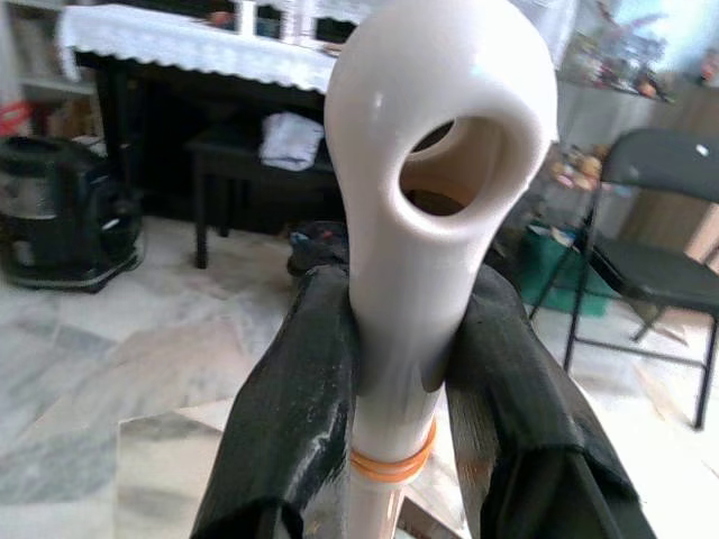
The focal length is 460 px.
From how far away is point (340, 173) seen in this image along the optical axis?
0.063m

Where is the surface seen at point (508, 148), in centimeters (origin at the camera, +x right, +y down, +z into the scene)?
(2.0, -1.6, 6.2)

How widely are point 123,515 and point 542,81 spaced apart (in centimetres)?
103.9

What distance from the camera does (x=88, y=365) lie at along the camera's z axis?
3.682 feet

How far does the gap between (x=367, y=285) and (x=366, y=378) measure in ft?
0.078

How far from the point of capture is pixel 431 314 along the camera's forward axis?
74mm

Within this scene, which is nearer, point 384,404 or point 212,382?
point 384,404

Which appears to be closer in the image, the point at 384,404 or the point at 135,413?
the point at 384,404

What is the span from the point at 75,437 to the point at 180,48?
1.046 m

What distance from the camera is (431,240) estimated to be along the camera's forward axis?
0.211 feet

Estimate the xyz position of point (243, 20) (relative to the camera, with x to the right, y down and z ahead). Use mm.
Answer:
(-351, -726, 1341)

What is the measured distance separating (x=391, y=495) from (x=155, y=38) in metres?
1.491

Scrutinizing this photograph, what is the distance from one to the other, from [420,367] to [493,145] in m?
0.041

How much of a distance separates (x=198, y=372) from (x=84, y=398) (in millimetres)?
251

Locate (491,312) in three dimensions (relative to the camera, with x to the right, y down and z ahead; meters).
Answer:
(0.022, 0.008, 0.079)

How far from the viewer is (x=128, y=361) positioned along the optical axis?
1.160 m

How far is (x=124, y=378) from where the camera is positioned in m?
1.107

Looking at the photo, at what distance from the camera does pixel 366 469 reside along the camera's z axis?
4.24 inches

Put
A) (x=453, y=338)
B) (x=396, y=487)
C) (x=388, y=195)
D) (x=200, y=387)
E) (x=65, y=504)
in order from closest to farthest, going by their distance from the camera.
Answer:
(x=388, y=195) → (x=453, y=338) → (x=396, y=487) → (x=65, y=504) → (x=200, y=387)

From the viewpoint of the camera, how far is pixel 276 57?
1325 millimetres

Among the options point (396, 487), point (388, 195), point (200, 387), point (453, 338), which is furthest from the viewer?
point (200, 387)

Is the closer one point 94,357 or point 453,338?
point 453,338

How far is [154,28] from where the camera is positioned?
127.5cm
